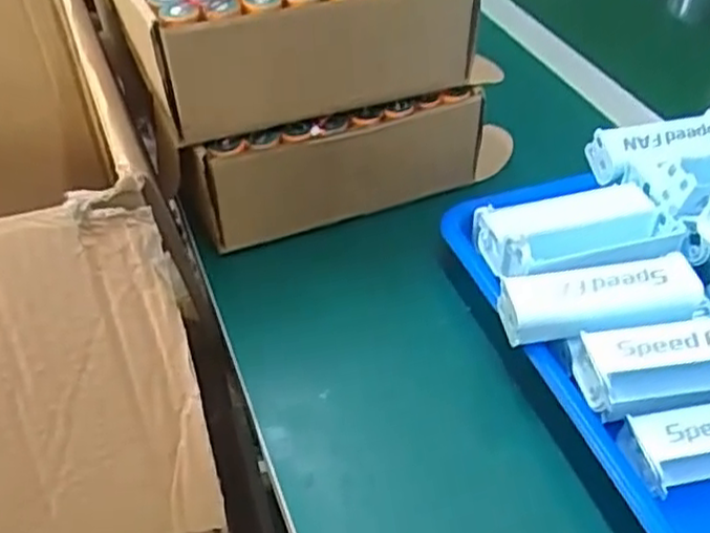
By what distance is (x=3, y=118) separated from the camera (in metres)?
0.805

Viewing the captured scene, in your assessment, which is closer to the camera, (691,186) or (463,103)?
(691,186)

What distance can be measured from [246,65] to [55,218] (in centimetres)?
16.3

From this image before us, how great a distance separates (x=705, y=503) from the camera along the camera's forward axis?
350 mm

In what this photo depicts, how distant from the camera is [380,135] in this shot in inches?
18.77

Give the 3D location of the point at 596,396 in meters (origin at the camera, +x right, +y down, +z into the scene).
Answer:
(0.118, 0.063, 0.359)

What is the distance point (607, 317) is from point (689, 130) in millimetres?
184

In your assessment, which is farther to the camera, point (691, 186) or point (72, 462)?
point (691, 186)

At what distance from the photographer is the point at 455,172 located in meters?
0.526

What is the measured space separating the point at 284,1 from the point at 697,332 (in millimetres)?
274

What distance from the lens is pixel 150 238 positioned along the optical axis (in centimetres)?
36.9

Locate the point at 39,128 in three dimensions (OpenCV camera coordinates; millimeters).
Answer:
(-328, -143, 808)

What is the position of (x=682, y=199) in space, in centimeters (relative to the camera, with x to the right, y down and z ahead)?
(18.8, -3.8, 42.4)

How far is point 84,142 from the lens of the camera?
0.784m

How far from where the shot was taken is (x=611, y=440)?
374 mm

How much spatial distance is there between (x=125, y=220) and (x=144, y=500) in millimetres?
142

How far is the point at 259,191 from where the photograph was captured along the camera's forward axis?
1.550ft

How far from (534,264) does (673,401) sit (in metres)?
0.098

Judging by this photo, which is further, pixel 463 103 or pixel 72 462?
pixel 463 103

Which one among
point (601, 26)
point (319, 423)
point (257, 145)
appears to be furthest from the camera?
point (601, 26)

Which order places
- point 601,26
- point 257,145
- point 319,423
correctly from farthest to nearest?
point 601,26, point 257,145, point 319,423

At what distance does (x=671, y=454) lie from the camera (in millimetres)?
343

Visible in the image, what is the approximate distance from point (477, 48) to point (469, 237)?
0.122m
